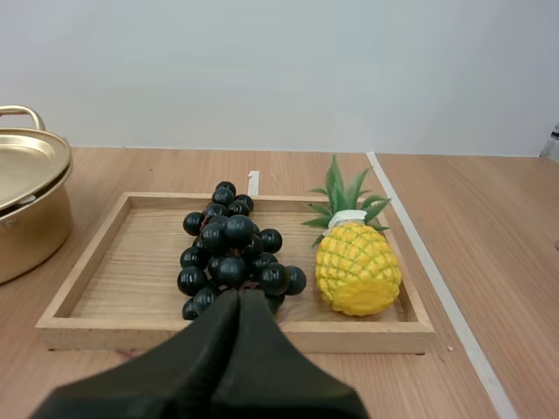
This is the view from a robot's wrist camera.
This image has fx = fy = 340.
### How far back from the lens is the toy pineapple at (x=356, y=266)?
8.6 in

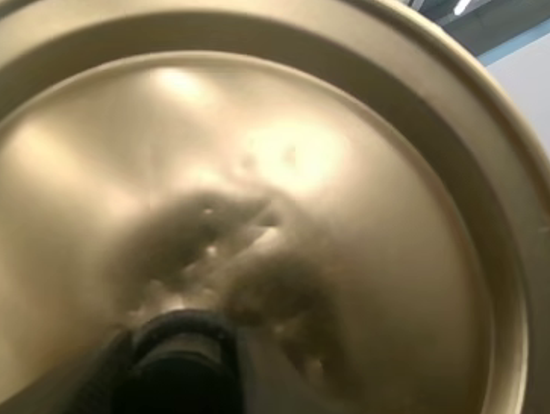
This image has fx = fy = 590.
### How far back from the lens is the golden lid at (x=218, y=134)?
5.7 in

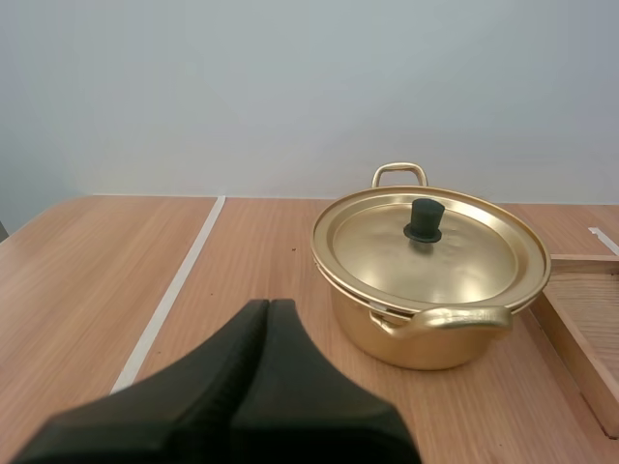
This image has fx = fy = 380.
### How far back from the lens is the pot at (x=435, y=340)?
9.1 in

